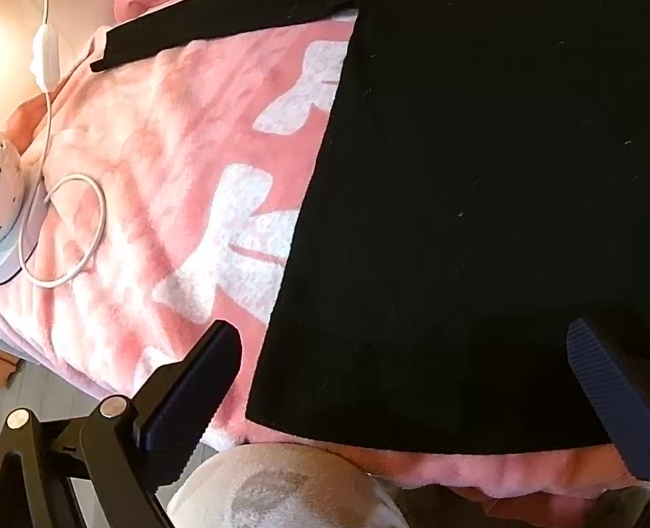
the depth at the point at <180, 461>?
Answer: 3.4in
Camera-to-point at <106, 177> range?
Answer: 12.4in
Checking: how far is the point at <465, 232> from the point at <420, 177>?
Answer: 1.8in
